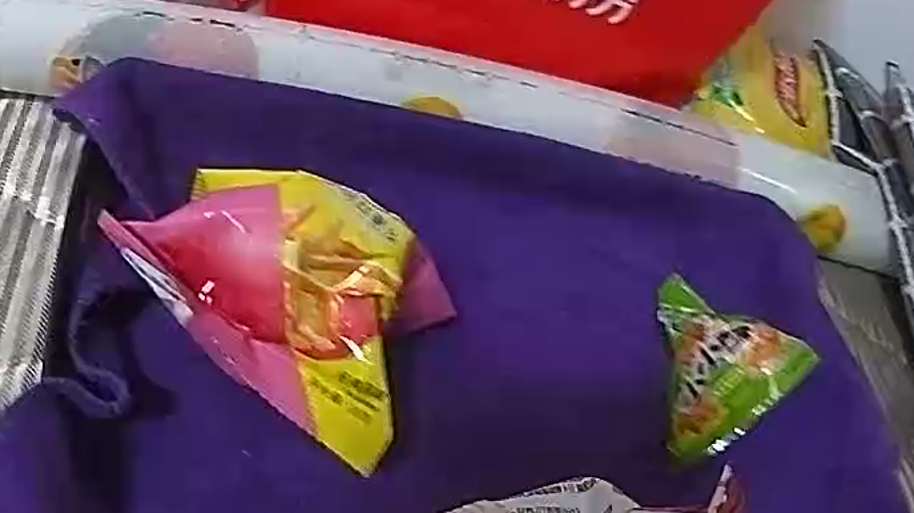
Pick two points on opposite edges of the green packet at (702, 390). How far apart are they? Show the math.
True size ≈ 6.2 cm
Edge pixels: (670, 452), (743, 316)
Size in pixels = sqrt((743 - 670)^2 + (452 - 316)^2) = 154 px
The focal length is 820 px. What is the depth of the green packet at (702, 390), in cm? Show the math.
Distance = focal length * true size / size in pixels = 820 * 6.2 / 154 = 33.0 cm
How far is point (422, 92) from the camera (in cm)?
33.4
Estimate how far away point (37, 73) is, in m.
0.276
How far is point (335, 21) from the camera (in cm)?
36.1
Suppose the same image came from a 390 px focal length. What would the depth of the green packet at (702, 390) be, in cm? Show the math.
Distance = focal length * true size / size in pixels = 390 * 6.2 / 154 = 15.7 cm
